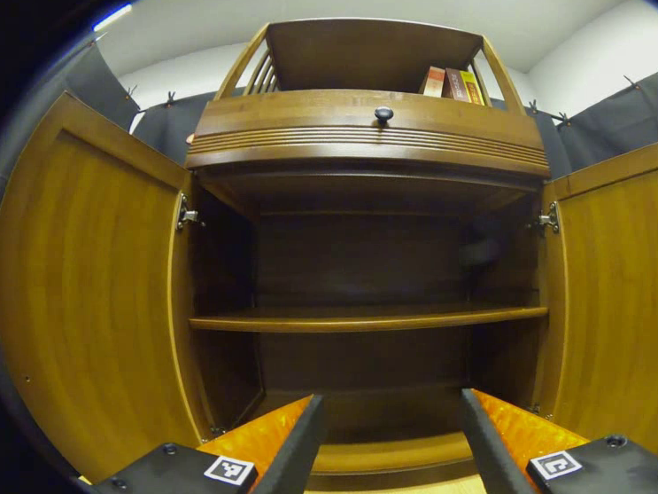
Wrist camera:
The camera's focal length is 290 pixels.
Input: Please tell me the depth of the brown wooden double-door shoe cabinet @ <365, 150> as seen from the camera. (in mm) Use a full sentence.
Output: The distance from the camera to the brown wooden double-door shoe cabinet @ <365, 150> is 375 millimeters.
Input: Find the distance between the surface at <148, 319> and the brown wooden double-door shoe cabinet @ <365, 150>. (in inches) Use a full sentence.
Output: The straight-line distance between the surface at <148, 319> and the brown wooden double-door shoe cabinet @ <365, 150> is 14.9 inches.
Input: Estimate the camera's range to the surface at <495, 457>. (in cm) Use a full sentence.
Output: The estimated depth of the surface at <495, 457> from the camera is 6.2 centimeters.
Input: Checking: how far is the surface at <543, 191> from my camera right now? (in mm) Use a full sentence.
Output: The camera is separated from the surface at <543, 191> by 356 millimeters.
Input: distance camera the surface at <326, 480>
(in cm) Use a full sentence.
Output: In camera coordinates, the surface at <326, 480> has a depth of 32.6 centimeters.
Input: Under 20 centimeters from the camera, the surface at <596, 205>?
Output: No
